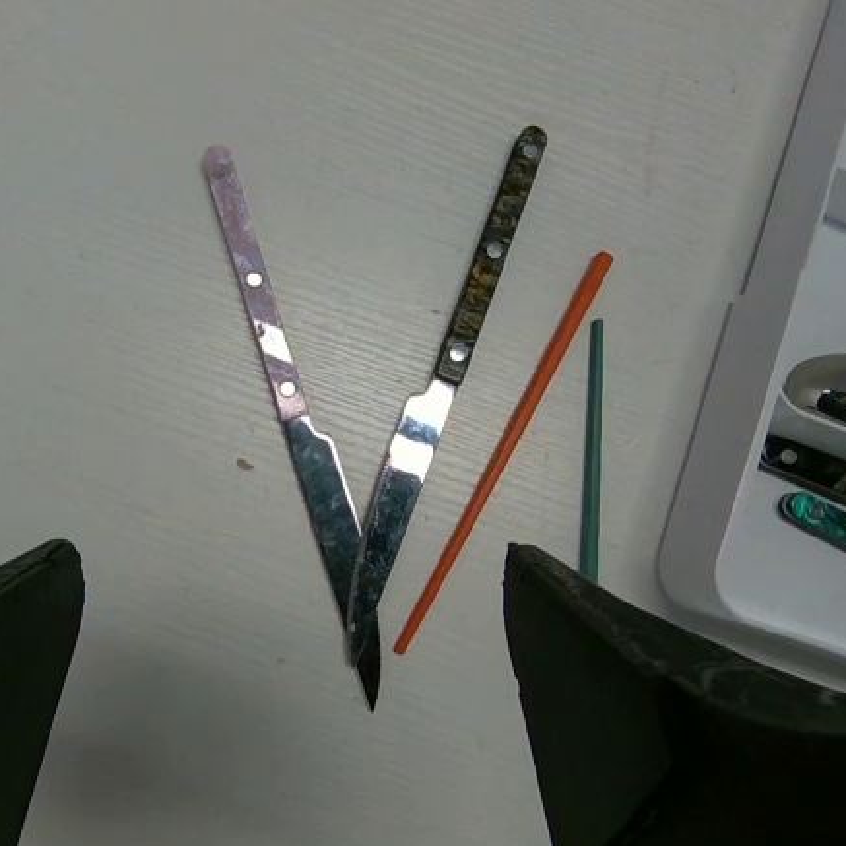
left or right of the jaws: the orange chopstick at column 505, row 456 Going by the photo, right.
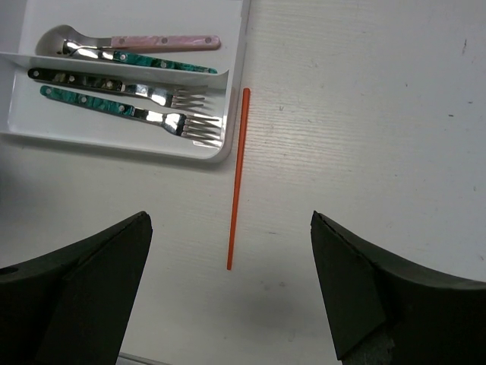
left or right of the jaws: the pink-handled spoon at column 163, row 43 Going by the photo, left.
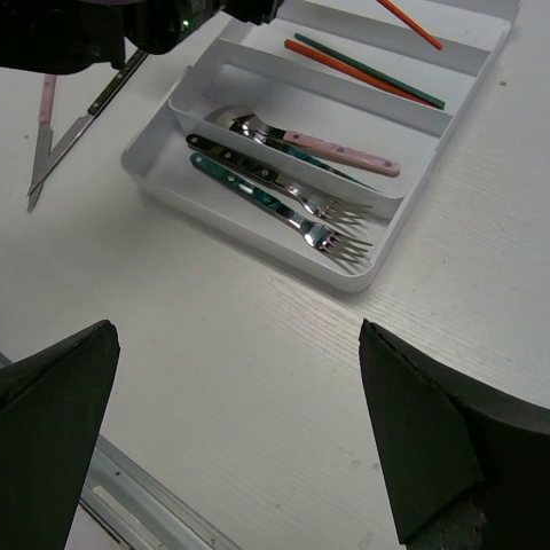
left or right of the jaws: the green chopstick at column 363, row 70 Going by the photo, right.
